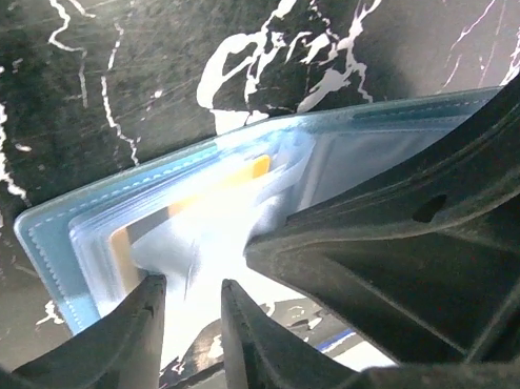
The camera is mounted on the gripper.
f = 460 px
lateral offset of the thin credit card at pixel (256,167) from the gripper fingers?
0.021 m right
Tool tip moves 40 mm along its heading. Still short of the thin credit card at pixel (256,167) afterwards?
no
